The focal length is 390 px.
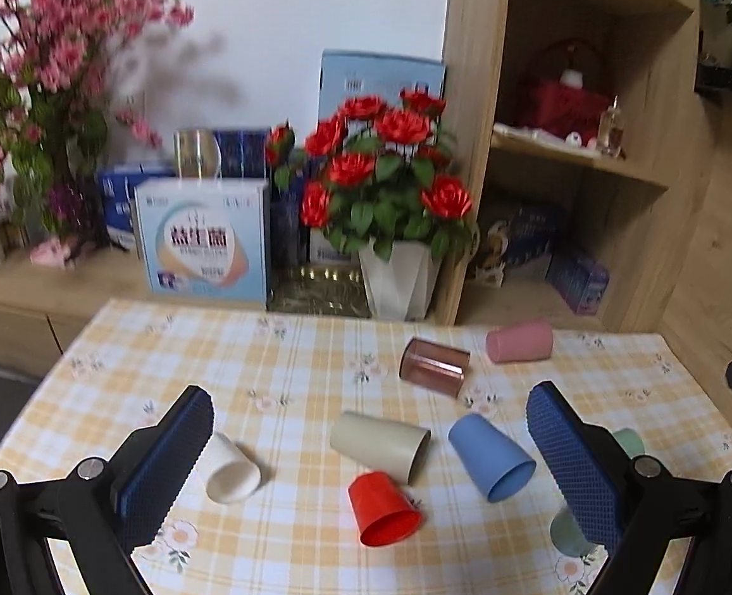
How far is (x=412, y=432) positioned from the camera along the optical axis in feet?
1.332

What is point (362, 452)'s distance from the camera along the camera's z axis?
414 millimetres

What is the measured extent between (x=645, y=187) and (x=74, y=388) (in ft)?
3.635

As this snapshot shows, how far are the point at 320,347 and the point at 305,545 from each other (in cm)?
34.0

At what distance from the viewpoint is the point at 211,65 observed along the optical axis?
2.558ft

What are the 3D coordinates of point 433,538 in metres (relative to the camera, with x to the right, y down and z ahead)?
(0.072, 0.261, 0.359)

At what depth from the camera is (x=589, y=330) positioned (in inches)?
30.63

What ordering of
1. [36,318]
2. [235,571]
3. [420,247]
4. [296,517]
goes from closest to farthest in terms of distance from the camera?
[235,571] → [296,517] → [420,247] → [36,318]

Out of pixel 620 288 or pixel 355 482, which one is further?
pixel 620 288

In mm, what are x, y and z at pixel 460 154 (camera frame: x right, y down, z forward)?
(165, -249, 634)

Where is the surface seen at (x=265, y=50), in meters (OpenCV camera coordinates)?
(-0.241, -0.581, 0.770)

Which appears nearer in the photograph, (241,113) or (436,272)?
(436,272)

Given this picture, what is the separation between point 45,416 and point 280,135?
59.1 cm

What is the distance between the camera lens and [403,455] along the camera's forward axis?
38.8 centimetres

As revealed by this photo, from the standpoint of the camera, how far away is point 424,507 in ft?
1.289

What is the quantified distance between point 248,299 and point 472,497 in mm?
572

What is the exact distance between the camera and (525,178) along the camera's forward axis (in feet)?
2.979

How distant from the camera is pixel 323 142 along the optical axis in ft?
1.757

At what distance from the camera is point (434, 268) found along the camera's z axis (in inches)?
27.16

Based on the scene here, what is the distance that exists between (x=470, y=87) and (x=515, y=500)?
2.052ft

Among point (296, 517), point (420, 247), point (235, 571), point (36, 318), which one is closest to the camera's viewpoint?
point (235, 571)

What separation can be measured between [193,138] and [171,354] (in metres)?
0.445

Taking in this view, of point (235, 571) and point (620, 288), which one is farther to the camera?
point (620, 288)
